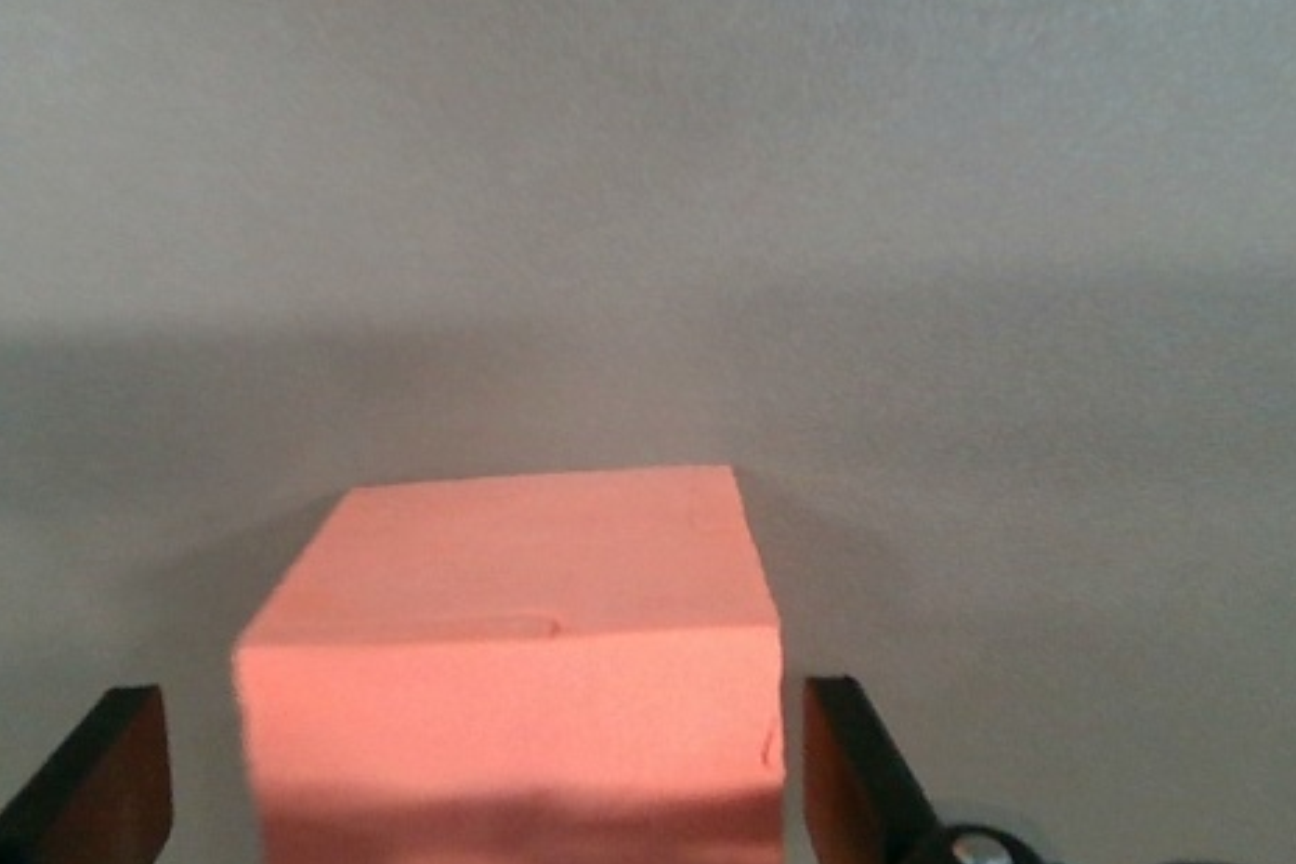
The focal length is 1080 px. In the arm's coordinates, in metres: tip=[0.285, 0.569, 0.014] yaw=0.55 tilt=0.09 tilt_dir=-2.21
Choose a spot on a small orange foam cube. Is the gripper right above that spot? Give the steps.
Small orange foam cube: at (514, 706)
Spot straight below the gripper: (490, 695)
Offset right in the picture ≈ 0.008 m
Offset up in the picture ≈ 0.021 m
Picture right, in the arm's axes = (cos(yaw), sin(yaw)) = (cos(0.55), sin(0.55)) = (0.853, 0.523)
Picture up, in the arm's axes = (-sin(yaw), cos(yaw)) = (-0.523, 0.853)
Move = offset right * picture right + offset up * picture up = 0.008 * (0.853, 0.523) + 0.021 * (-0.523, 0.853) = (-0.004, 0.022) m
Goal = tip + move = (0.285, 0.569) + (-0.004, 0.022) = (0.281, 0.591) m
Distance to move = sqrt((-0.004)^2 + 0.022^2) = 0.022 m
Lined up (within 0.02 m)? 0.022 >= 0.02, so no
